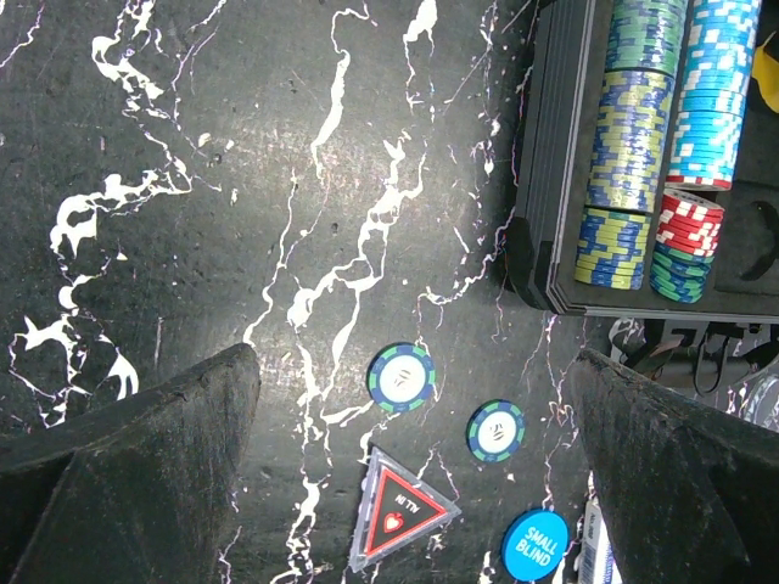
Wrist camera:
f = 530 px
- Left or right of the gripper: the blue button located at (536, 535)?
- From what I can see, right.
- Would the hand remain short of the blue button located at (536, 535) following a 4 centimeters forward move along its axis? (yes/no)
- no
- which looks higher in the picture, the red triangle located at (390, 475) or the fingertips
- The fingertips are higher in the picture.
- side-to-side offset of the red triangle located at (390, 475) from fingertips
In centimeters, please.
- Around 1.5 centimeters left.
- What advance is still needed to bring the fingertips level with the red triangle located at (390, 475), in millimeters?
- Looks like 31 millimeters.
